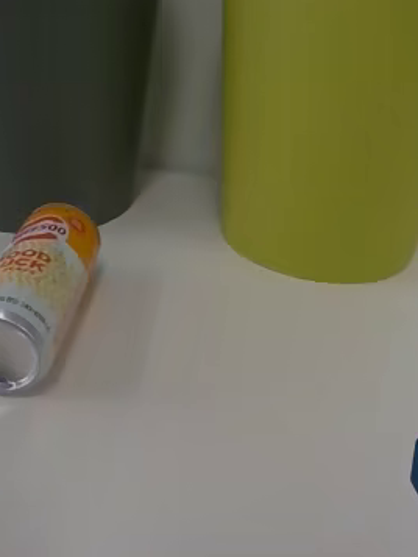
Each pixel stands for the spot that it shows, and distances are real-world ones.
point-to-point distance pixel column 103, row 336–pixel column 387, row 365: 0.170m
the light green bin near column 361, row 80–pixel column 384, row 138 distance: 0.041m
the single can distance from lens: 0.304m
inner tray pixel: inner tray not visible
